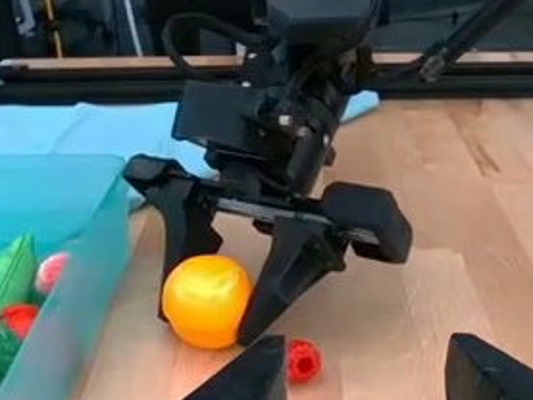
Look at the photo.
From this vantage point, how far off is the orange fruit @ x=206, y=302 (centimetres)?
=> It's about 34.2 cm away.
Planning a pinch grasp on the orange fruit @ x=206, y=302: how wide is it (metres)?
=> Roughly 0.048 m.
